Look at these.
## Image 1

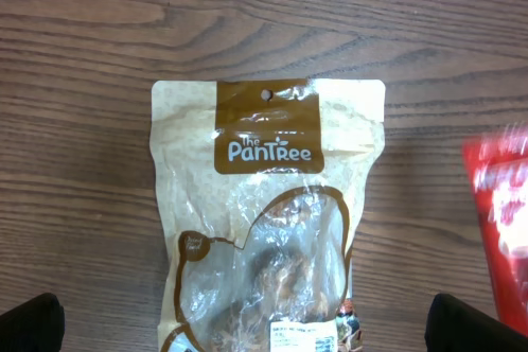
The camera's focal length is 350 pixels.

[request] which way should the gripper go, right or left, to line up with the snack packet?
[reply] Right.
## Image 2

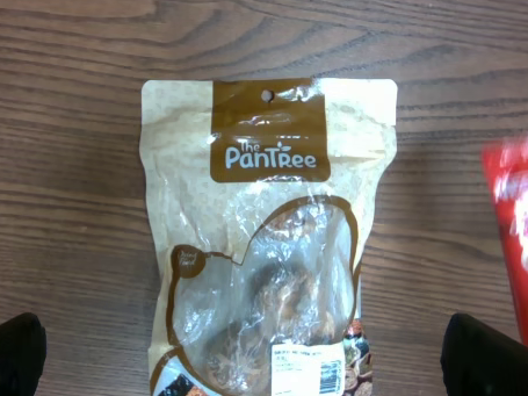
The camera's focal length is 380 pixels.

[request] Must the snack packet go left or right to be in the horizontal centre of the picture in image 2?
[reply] Left.
